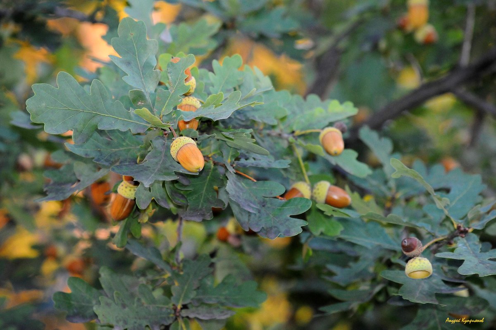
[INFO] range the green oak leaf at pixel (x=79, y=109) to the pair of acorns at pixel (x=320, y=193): 18.5 centimeters
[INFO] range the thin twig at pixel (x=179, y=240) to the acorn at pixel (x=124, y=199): 7.3 centimeters
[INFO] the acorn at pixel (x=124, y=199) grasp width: 1.4 centimeters
